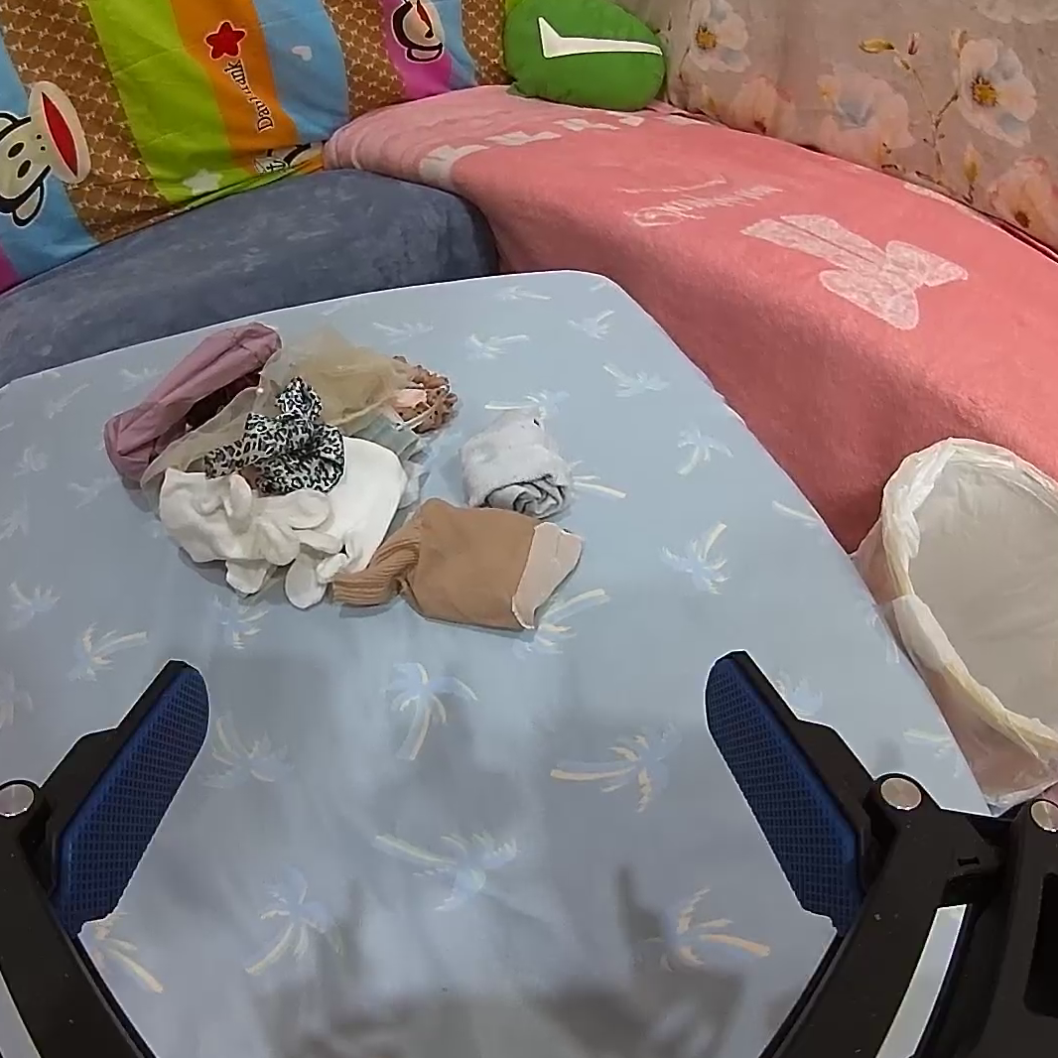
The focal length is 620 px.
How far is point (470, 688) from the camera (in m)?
0.28
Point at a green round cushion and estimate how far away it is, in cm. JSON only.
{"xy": [580, 45], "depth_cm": 101.0}
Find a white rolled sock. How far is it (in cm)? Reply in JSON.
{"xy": [515, 466], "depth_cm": 33.0}
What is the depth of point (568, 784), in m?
0.24
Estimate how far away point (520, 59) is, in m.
1.06
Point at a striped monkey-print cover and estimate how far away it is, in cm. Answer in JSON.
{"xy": [109, 31], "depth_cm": 59.5}
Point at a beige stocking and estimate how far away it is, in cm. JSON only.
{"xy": [466, 572], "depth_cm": 29.5}
